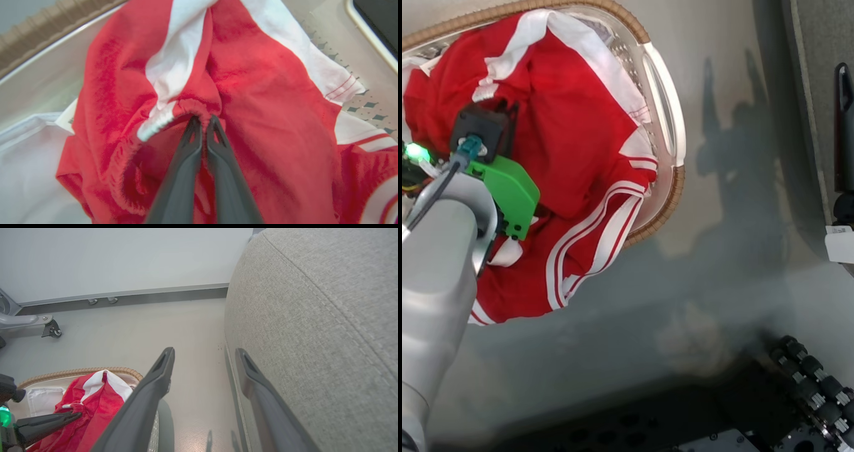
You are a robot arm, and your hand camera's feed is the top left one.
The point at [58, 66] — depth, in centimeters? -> approx. 12.6 cm
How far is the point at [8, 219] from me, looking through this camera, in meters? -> approx. 0.117 m
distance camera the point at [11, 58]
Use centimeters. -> approx. 10.4 cm
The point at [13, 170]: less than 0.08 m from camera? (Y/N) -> N
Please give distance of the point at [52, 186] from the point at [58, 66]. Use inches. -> approx. 3.9 in
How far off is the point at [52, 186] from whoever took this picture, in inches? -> approx. 5.7 in
